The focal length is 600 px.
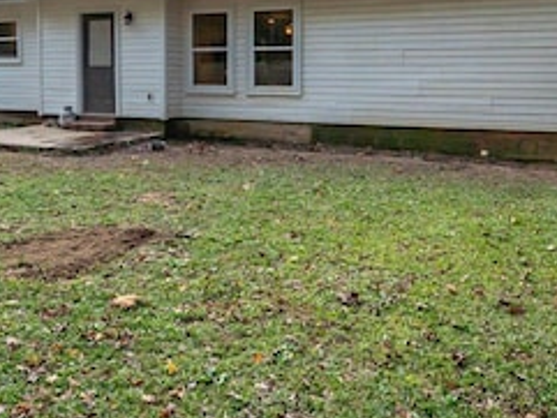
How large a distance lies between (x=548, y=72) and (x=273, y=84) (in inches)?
181

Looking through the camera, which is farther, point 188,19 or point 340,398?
point 188,19

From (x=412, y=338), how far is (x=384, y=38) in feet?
24.5

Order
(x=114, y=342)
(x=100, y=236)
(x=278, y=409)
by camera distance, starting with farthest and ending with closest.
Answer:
(x=100, y=236) > (x=114, y=342) > (x=278, y=409)

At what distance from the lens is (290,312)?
12.3 ft

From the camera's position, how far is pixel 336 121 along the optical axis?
1063 centimetres

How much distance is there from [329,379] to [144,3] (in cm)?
959

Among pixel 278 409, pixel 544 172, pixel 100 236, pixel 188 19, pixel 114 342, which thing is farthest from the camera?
pixel 188 19

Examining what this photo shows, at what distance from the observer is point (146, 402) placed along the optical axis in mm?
2803

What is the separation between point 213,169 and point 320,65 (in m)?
3.33

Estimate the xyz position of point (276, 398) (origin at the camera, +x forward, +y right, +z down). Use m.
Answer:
(2.88, -0.03, 0.81)

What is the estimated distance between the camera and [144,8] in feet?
35.7

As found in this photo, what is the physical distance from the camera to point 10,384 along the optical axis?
291 centimetres

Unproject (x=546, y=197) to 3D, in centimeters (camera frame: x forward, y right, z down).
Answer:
(702, 300, -20)

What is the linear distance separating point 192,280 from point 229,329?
79 cm

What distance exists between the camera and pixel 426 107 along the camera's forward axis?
996 centimetres

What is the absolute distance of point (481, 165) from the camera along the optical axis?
9148 mm

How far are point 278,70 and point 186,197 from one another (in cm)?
493

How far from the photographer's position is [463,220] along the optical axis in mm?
5934

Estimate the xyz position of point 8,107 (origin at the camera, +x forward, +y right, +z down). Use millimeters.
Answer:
(13720, -6521, -2475)

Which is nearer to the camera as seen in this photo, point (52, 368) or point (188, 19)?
point (52, 368)

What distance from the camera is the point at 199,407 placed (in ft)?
9.17
